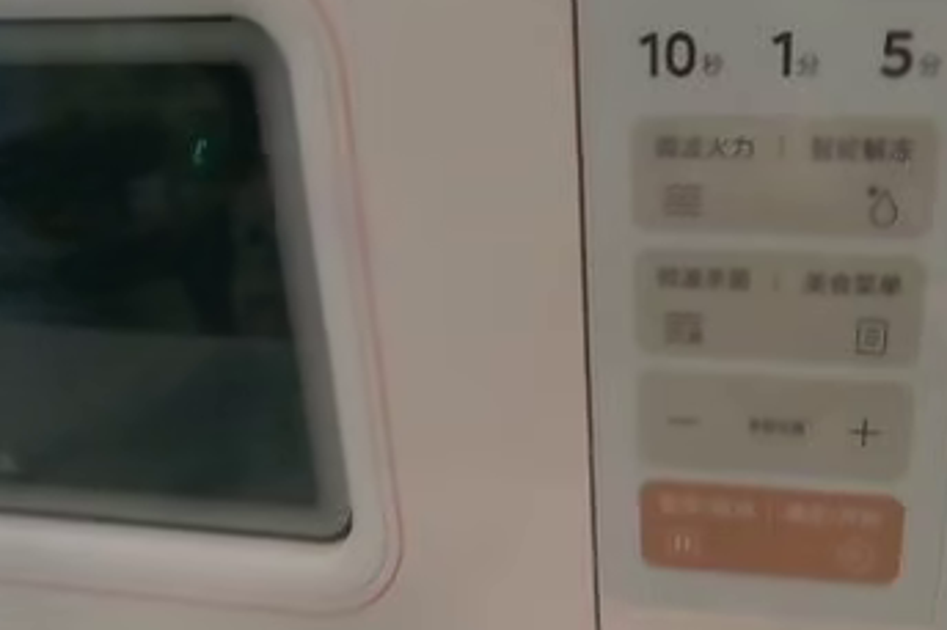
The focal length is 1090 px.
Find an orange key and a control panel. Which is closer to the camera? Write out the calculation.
Orange key: pixel (766, 535), depth ≈ 24.6 cm
Control panel: pixel (772, 298), depth ≈ 22.2 cm
Depths: 22.2 < 24.6
Closer to the camera: control panel
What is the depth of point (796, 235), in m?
0.215
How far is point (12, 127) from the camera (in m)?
0.245
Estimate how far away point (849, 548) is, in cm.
24.4
